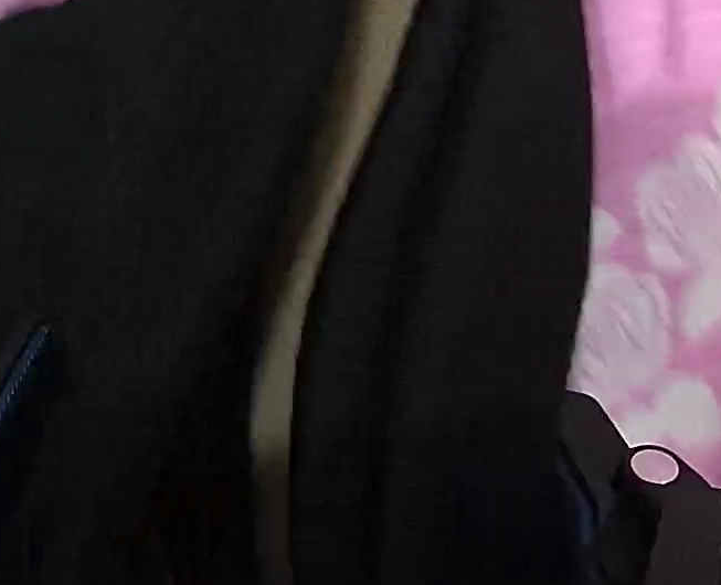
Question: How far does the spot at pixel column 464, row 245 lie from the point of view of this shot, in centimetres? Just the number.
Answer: 12.3

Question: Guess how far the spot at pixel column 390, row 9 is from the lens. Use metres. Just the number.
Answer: 0.143

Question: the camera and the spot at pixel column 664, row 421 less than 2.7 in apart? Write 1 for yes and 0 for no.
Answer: 0

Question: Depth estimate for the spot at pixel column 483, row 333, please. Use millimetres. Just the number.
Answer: 117

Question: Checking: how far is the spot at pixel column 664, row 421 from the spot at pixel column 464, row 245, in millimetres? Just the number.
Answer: 48

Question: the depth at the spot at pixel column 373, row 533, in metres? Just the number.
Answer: 0.113

